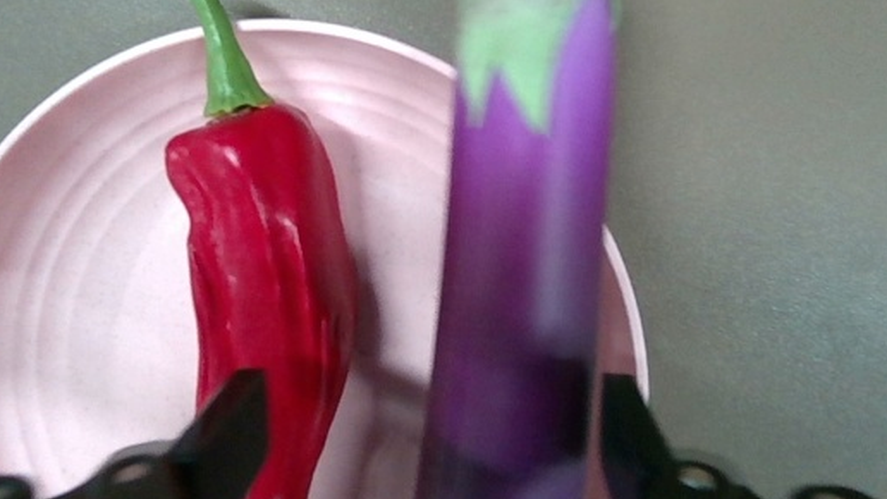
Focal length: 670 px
jaw alignment to the red chili pepper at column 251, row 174 = left 1.7 in, up 2.4 in
offset to the pale pink plastic plate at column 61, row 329, gripper frame = left 4.5 in, up 0.5 in, forward 1.3 in
distance, fingertips to the slim glossy purple eggplant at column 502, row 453 = 1.2 in
